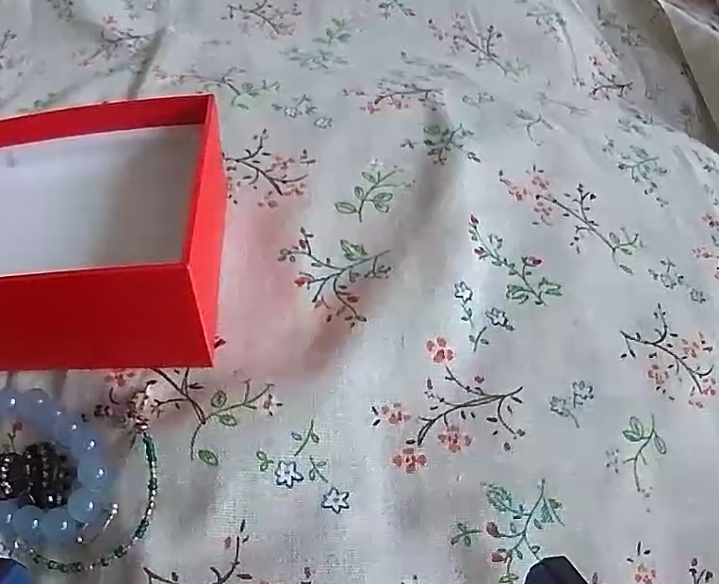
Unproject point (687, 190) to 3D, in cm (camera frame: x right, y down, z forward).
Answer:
(20.6, -7.2, 32.1)

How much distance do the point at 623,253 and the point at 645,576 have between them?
0.523ft

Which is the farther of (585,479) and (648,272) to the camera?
(648,272)

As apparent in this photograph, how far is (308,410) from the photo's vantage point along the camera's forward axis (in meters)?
0.197

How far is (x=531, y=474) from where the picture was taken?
19.8 centimetres

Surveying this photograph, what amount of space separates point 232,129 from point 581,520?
0.808ft

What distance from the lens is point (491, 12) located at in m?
0.425

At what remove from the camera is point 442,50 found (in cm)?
41.5

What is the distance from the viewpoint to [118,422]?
7.45 inches

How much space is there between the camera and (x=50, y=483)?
0.170 metres

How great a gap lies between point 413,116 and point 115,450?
0.237 m

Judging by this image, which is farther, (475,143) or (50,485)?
(475,143)

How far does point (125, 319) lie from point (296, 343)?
0.066 m

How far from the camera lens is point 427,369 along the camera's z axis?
0.218 metres

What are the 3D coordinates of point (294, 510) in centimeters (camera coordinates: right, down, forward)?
(-2.1, 7.1, 17.8)

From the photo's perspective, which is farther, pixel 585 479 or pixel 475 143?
pixel 475 143

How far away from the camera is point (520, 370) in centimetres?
22.5

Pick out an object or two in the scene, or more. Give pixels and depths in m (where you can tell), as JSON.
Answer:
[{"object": "thin green chain", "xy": [140, 526]}, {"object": "pale blue bead bracelet", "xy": [34, 509]}, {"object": "red box", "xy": [19, 325], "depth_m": 0.175}]
